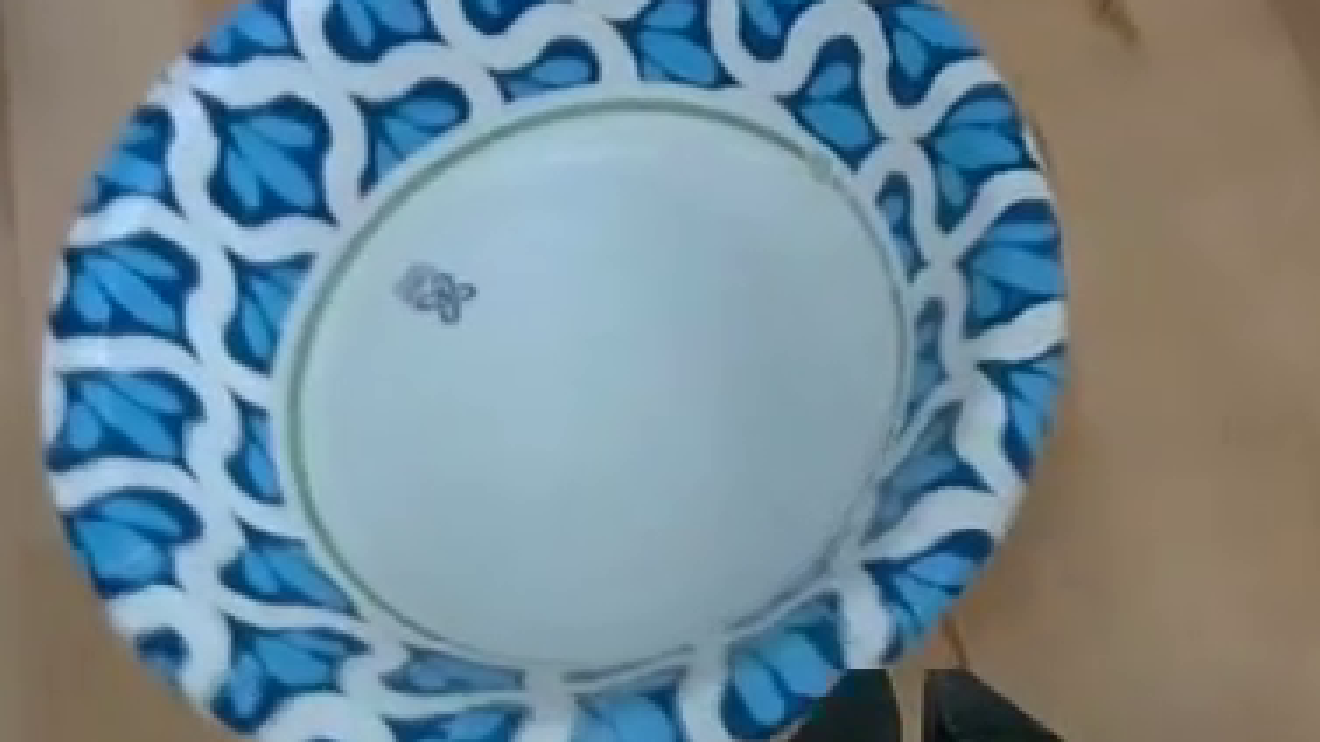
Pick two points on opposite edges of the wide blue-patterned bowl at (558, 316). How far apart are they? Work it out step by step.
Physical span ~ 17.7 cm
Edge pixels: (47, 362), (1062, 362)
Span in pixels = 1062 - 47 = 1015 px
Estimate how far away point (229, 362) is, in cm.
22.5
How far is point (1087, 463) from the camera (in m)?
0.230
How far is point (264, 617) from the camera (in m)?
0.193
